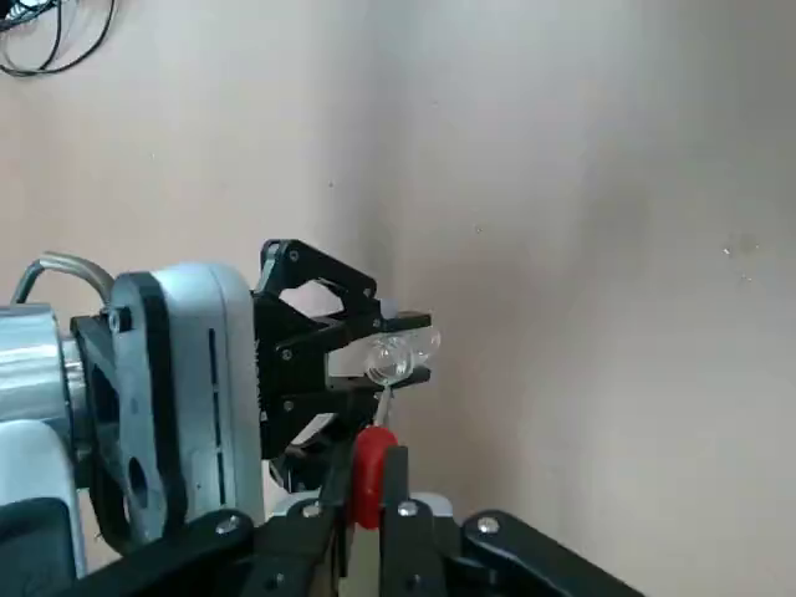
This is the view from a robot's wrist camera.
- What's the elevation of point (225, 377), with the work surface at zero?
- Approximately 0.309m
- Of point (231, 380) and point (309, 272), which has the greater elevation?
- Point (231, 380)
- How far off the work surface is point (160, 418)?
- Approximately 0.326m
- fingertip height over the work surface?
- Approximately 0.277m
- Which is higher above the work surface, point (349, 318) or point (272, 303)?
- Point (272, 303)
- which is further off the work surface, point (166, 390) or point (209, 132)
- Point (166, 390)
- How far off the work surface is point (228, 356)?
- Approximately 0.307m
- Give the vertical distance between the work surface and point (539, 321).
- Approximately 0.000m
